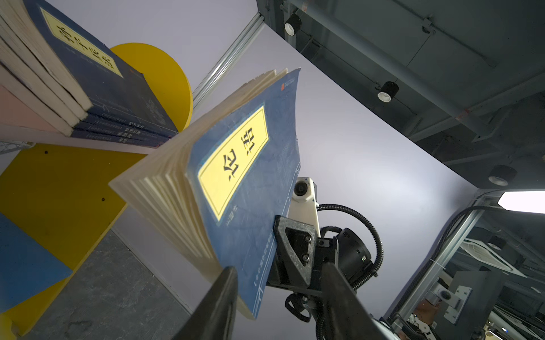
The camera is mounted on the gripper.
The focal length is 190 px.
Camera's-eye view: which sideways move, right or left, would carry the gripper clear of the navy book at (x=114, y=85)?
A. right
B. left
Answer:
A
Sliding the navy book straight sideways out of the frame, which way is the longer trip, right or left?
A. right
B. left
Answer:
A
